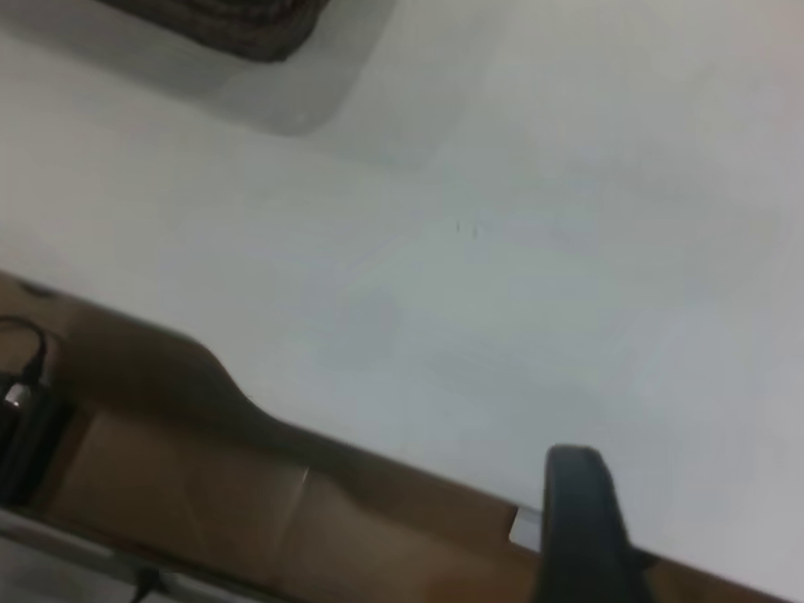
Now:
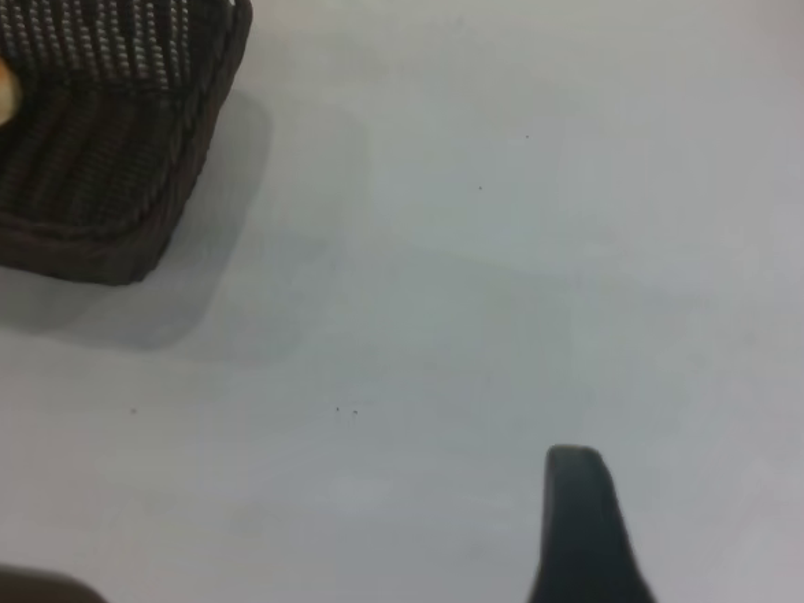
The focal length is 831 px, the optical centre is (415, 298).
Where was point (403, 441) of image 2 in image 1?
[516, 273]
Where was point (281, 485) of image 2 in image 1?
[392, 293]
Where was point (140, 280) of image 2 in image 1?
[283, 59]
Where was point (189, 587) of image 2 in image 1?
[297, 368]
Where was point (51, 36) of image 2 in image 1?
out of view
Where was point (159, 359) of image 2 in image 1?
[293, 146]
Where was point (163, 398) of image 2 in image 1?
[292, 186]
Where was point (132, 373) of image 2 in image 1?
[265, 155]
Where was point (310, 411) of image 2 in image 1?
[430, 226]
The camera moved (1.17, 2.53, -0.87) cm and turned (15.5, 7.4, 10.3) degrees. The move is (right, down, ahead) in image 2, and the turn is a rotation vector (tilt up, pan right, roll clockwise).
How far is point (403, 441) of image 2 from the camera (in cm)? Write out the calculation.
Same point in image 1: (516, 273)
Lens distortion: small
Corrected for the turn = (516, 273) rotated by (-15.5, -7.4, -10.3) degrees = (424, 492)
Shift in y = 492 - 441 = 51 px
Pixels from centre = 492 - 298 = 194 px
Depth = (focal length * move down - pixels from centre * move ahead) / shift = (831 * 2.53 - 194 * (-0.87)) / 51 = (2102.43 - (-168.78)) / 51 = 2271.21 / 51 = 44.5 cm
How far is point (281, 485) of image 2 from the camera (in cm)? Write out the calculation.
Same point in image 1: (392, 293)
Lens distortion: small
Corrected for the turn = (392, 293) rotated by (-15.5, -7.4, -10.3) degrees = (301, 538)
Shift in y = 538 - 485 = 53 px
Pixels from centre = 538 - 298 = 240 px
Depth = (focal length * move down - pixels from centre * move ahead) / shift = (831 * 2.53 - 240 * (-0.87)) / 53 = (2102.43 - (-208.8)) / 53 = 2311.23 / 53 = 43.6 cm
